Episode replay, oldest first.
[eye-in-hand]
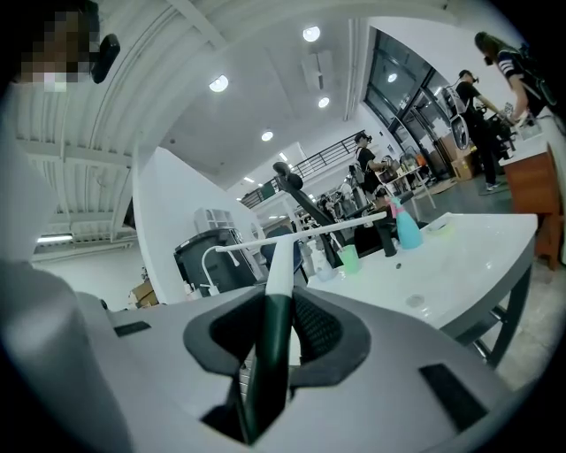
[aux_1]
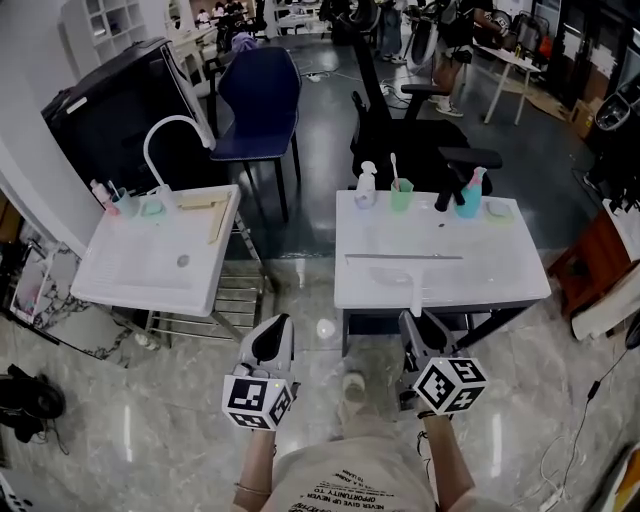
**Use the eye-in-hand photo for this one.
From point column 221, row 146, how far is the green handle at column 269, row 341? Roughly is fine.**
Approximately 6.0m.

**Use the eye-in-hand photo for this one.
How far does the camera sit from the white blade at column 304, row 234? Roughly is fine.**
Approximately 0.2m.

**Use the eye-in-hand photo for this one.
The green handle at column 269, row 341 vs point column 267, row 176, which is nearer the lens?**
The green handle at column 269, row 341.

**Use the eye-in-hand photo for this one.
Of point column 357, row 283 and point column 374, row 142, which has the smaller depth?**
Point column 357, row 283.

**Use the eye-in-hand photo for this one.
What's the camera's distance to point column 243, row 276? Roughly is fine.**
Approximately 1.2m.

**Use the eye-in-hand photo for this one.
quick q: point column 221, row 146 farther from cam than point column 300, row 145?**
No.

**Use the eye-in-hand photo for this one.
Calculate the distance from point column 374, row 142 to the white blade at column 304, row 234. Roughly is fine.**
Approximately 6.8m.

